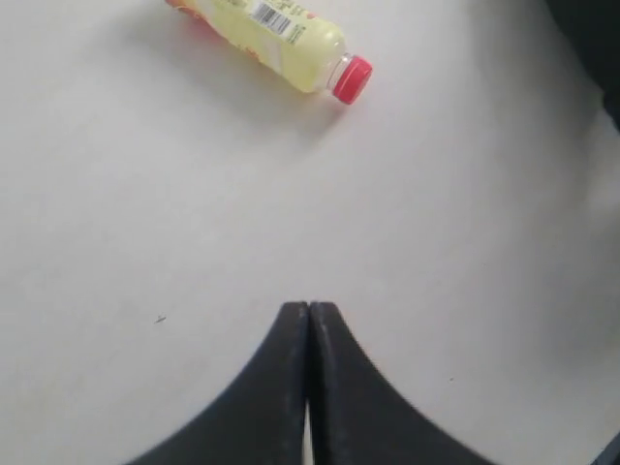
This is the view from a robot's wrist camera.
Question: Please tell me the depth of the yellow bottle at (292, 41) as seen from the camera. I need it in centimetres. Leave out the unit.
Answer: 39.8

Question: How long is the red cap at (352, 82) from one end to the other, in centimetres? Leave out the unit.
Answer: 3.8

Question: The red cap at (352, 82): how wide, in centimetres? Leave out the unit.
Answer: 2.1

